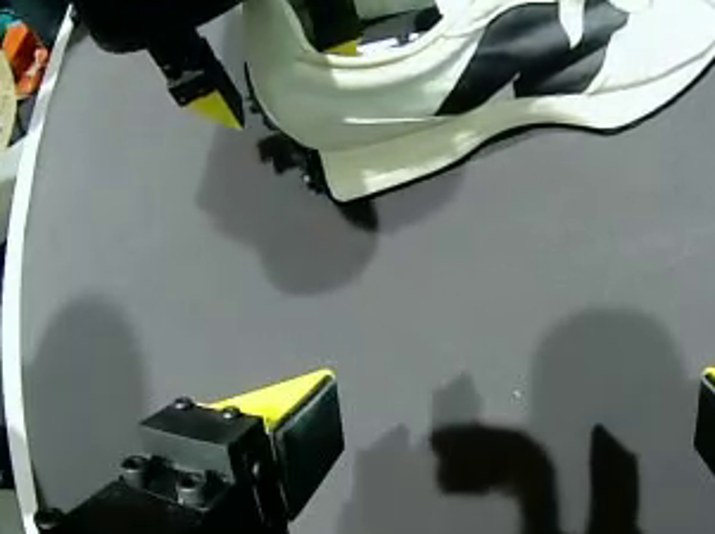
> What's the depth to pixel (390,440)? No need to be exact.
0.23 m
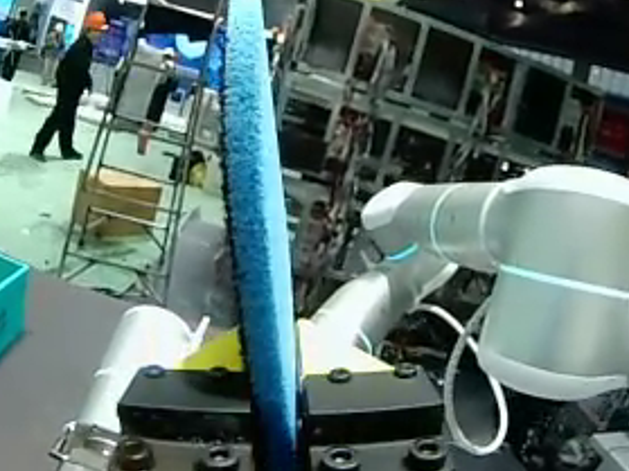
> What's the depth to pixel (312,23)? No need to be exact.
2.12 m
